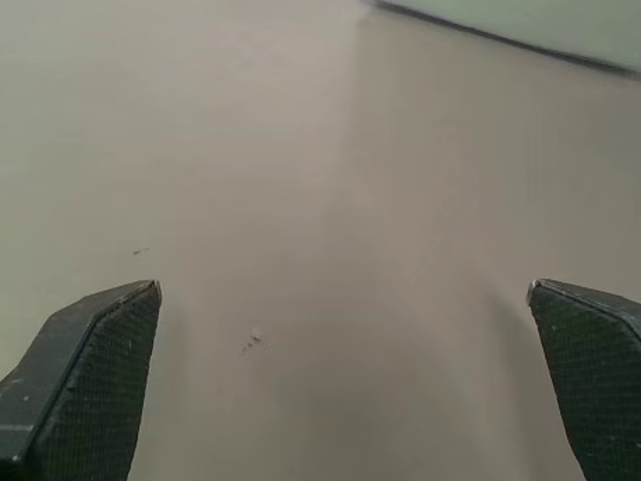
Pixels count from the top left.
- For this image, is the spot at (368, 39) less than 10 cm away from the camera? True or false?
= false
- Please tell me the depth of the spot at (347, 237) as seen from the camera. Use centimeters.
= 12.6
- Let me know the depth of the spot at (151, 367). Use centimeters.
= 10.4
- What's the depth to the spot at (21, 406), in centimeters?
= 5.8
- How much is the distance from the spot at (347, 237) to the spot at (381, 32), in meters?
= 0.083
